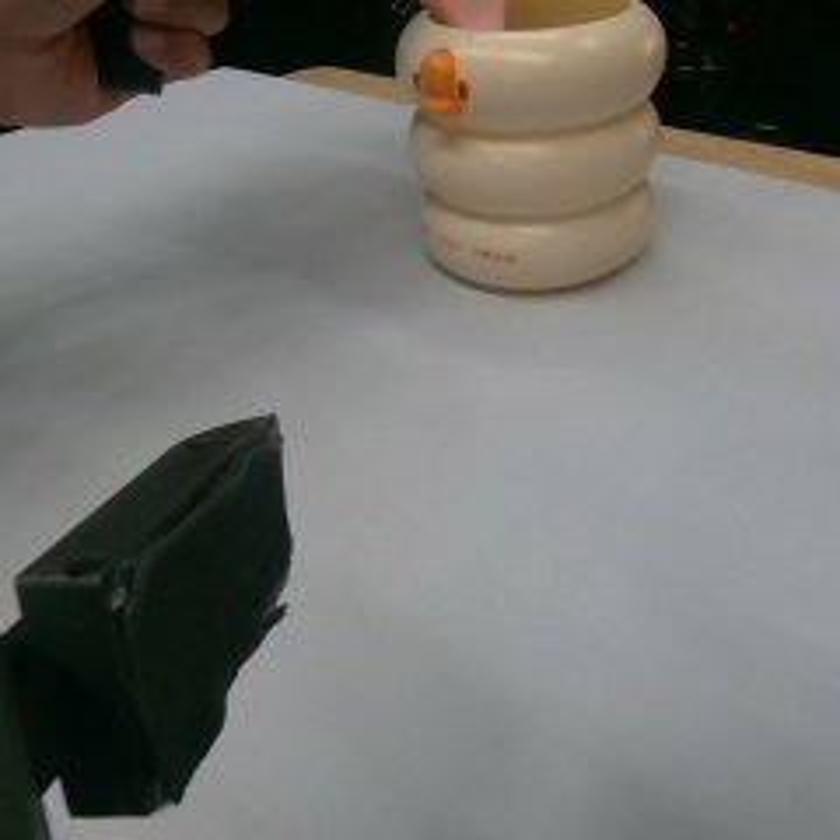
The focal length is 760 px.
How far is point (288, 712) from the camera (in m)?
0.174
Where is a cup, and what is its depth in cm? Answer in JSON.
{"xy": [537, 127], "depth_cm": 27.0}
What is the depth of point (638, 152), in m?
0.292
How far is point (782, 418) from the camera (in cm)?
24.6
